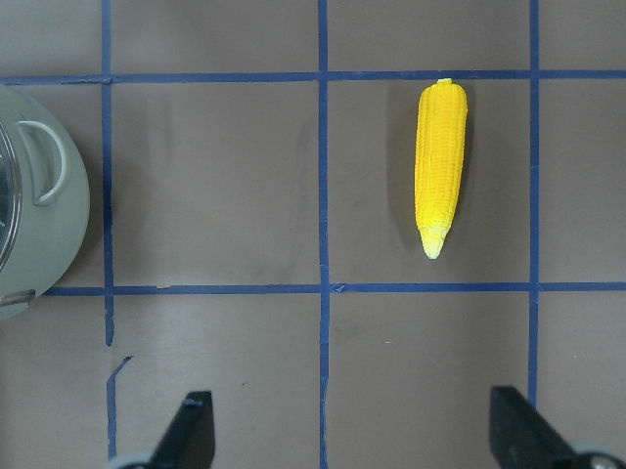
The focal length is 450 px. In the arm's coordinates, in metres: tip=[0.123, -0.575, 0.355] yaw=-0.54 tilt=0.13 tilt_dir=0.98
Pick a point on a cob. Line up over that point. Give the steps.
Cob: at (442, 109)
Where the gripper would land: (327, 295)
Error right in the picture ≈ 0.121 m
Error up in the picture ≈ 0.191 m
Picture right, in the arm's axes = (cos(yaw), sin(yaw)) = (cos(-0.54), sin(-0.54)) = (0.858, -0.514)
Picture up, in the arm's axes = (-sin(yaw), cos(yaw)) = (0.514, 0.858)
Move = error right × picture right + error up × picture up = 0.121 × (0.858, -0.514) + 0.191 × (0.514, 0.858) = (0.202, 0.102) m
New position = tip + move = (0.123, -0.575) + (0.202, 0.102) = (0.325, -0.473) m
Length of the move = √(0.202² + 0.102²) = 0.226 m
Already lined up (within 0.02 m)? 0.226 ≥ 0.02, so no
